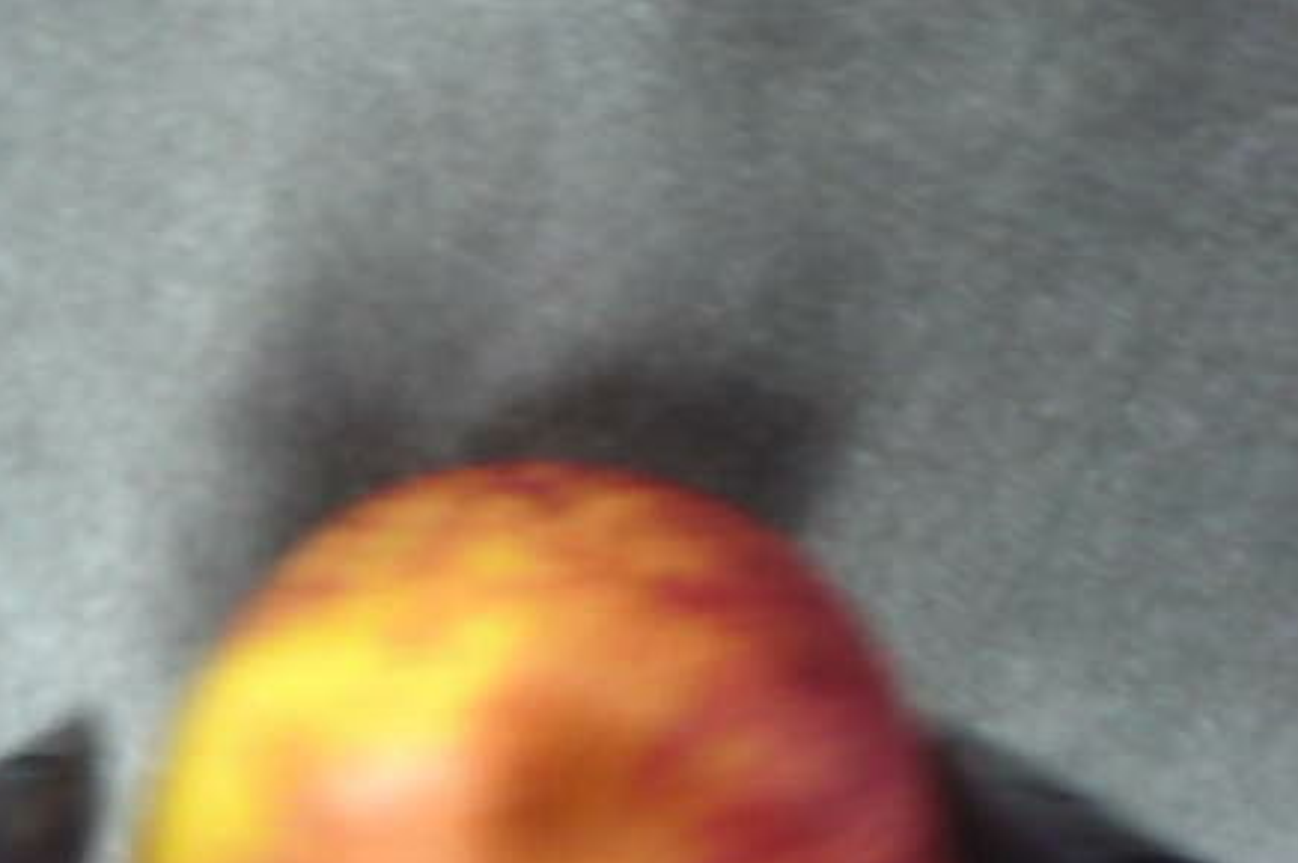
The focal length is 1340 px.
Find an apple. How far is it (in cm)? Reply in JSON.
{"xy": [543, 793], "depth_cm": 9.4}
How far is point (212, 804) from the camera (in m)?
0.101
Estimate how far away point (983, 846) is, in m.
0.117
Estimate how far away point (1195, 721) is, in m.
0.161
